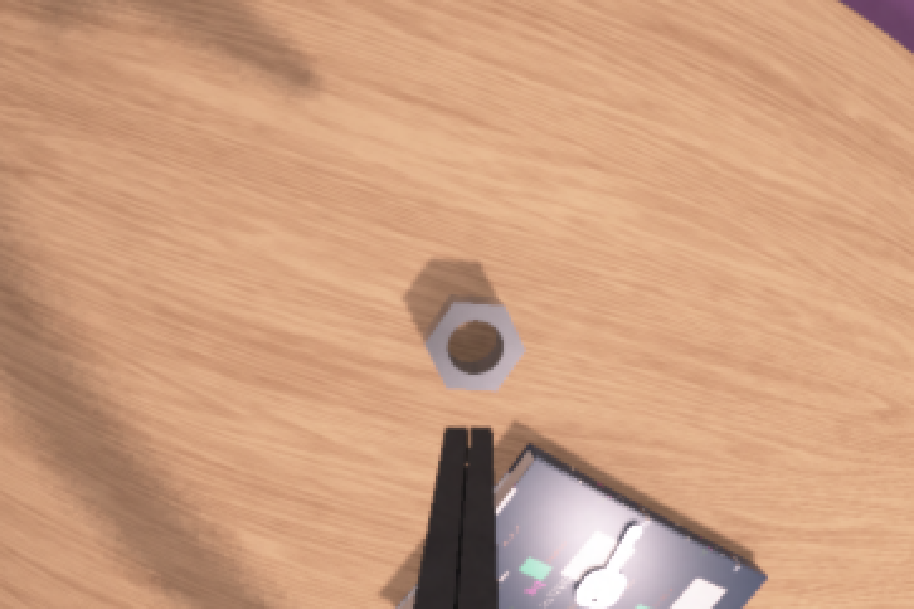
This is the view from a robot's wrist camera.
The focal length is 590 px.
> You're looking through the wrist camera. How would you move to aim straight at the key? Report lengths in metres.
Right 0.07 meters; down 0.17 meters
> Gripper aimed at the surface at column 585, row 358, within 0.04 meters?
No
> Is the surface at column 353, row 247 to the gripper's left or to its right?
Left
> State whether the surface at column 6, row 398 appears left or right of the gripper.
Left
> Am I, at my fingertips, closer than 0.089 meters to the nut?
No
